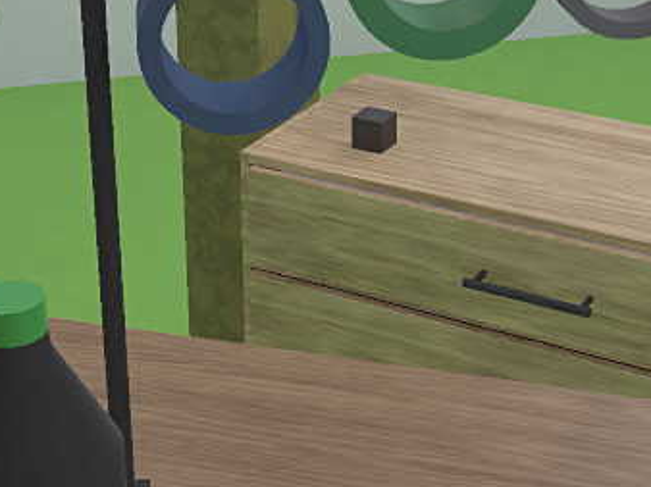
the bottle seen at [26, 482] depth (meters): 0.63
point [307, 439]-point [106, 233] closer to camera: point [106, 233]
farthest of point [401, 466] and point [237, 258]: point [237, 258]
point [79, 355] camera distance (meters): 1.20
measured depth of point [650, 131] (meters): 1.81
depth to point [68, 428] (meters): 0.64
